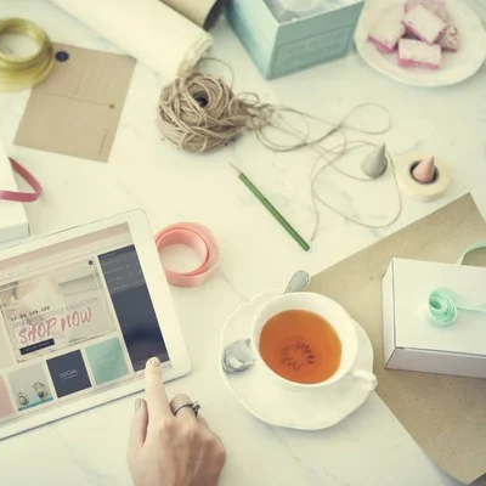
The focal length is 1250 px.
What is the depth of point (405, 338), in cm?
116.6
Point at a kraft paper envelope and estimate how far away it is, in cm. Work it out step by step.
Position in the image: (78, 103)
Opposite edges: (43, 150), (116, 55)
Size in pixels = √((116 − 43)² + (150 − 55)²) = 120 px
Actual size ≈ 13.0 cm
Depth = focal length × actual size ÷ size in pixels = 1250 × 13.0 ÷ 120 = 135.4 cm
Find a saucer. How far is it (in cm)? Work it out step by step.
Position in the image: (292, 400)
Opposite edges: (220, 349), (355, 410)
Size in pixels = √((355 − 220)² + (410 − 349)²) = 148 px
Actual size ≈ 13.8 cm
Depth = focal length × actual size ÷ size in pixels = 1250 × 13.8 ÷ 148 = 116.6 cm
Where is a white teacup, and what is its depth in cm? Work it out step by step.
Position in the image: (328, 316)
Opposite edges: (264, 305), (376, 377)
Size in pixels = √((376 − 264)² + (377 − 305)²) = 133 px
Actual size ≈ 12.3 cm
Depth = focal length × actual size ÷ size in pixels = 1250 × 12.3 ÷ 133 = 115.6 cm
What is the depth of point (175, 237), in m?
1.261
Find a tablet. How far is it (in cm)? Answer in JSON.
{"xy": [50, 328], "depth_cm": 118.4}
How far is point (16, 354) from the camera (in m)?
1.175
